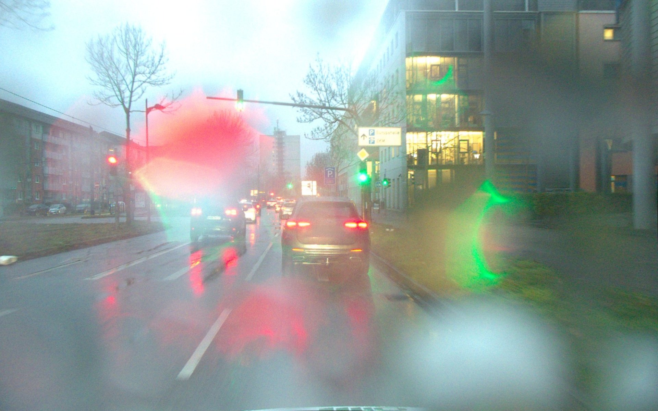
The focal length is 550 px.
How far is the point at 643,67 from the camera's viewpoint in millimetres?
19604

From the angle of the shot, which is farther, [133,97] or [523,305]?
[133,97]

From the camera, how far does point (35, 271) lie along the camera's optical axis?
1162cm

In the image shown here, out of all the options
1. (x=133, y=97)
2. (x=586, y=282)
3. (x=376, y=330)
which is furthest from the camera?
(x=133, y=97)

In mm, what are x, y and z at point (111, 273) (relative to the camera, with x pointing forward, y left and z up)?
(11237, 4517, -1388)

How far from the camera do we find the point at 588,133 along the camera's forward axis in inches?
2132

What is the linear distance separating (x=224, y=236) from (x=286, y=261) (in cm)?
983

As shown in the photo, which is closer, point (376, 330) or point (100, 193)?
point (376, 330)

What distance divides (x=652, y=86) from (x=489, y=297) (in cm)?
1598

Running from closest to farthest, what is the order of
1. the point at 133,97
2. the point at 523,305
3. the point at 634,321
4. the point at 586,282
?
the point at 634,321, the point at 523,305, the point at 586,282, the point at 133,97

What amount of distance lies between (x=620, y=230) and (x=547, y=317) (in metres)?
15.8

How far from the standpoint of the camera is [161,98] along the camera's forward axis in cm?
2702

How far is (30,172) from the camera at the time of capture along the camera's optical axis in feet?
211

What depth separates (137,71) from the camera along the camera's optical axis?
27652mm

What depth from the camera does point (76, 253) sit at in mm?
15598

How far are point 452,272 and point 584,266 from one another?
136 inches

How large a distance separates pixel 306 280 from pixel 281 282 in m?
0.51

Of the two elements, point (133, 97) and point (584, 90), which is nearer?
point (133, 97)

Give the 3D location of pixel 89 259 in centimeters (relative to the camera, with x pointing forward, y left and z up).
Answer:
(1423, 629, -139)

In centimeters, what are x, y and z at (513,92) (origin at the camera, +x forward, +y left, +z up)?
(5362, -1738, 1013)

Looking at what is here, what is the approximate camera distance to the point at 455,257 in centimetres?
1187

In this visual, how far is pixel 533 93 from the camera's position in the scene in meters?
54.0

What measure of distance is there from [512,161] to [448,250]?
1711 inches
